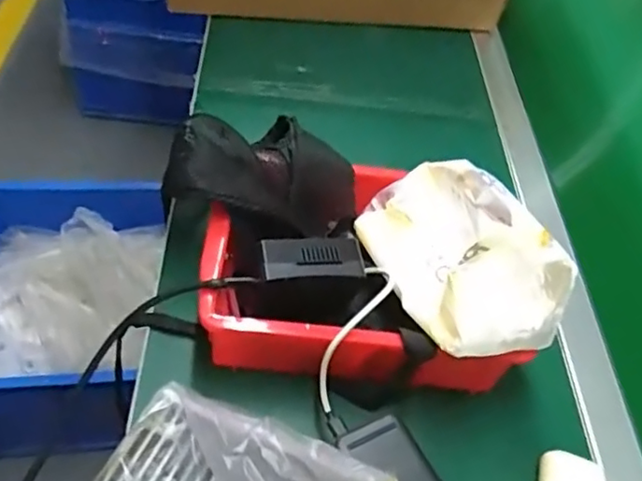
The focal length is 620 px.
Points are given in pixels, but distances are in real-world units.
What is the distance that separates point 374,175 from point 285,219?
3.75 inches

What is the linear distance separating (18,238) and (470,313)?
3.359ft

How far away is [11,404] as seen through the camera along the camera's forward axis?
2.992ft

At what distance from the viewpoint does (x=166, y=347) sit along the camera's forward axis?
473 millimetres

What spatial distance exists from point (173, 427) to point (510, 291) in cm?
24.4

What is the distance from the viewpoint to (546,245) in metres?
0.42

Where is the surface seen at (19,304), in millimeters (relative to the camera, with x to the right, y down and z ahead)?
(-504, 106, 1012)

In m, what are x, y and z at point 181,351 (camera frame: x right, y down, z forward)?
(-0.108, 0.086, 0.472)

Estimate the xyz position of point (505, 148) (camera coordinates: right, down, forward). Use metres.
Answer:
(0.208, -0.105, 0.706)

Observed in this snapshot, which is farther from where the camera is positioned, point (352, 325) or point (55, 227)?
point (55, 227)

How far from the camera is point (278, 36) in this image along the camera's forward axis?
0.81 metres

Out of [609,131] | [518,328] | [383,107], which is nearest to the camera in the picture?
[518,328]

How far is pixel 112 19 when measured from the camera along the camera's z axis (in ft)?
4.76

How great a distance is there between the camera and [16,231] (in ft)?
3.87

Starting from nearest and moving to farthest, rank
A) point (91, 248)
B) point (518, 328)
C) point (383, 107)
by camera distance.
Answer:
1. point (518, 328)
2. point (383, 107)
3. point (91, 248)

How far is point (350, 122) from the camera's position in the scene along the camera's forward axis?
2.352 feet

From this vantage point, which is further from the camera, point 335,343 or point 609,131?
point 609,131

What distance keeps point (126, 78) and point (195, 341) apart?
1.22 meters

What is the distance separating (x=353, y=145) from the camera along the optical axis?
0.73 m

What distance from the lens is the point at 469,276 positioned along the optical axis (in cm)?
40.7

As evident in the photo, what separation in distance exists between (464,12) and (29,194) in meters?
0.83

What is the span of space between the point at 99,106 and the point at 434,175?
1.39 metres

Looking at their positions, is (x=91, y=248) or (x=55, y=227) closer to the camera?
(x=91, y=248)
